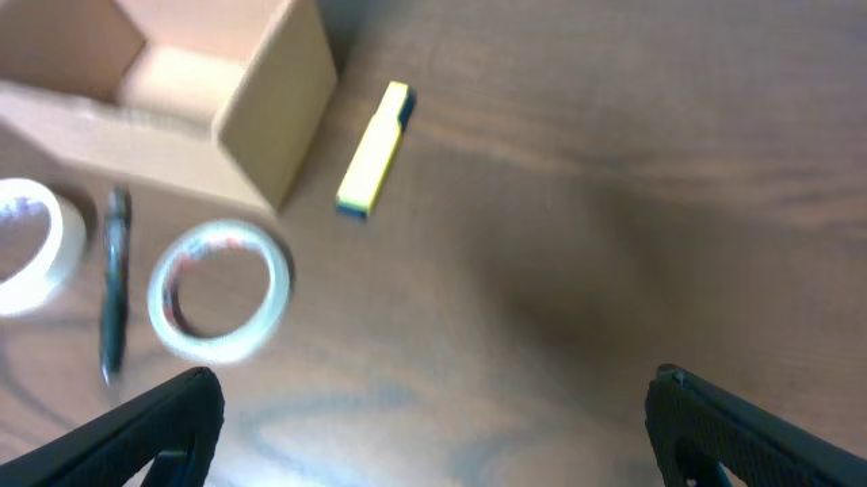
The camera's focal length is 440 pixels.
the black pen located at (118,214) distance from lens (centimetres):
33
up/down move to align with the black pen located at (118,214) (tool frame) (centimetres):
down by 5
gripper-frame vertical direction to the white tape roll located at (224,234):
down
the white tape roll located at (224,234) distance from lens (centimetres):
32
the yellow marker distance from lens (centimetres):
33
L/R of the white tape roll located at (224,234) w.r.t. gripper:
left
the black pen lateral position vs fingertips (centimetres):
left by 24
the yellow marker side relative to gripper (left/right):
left
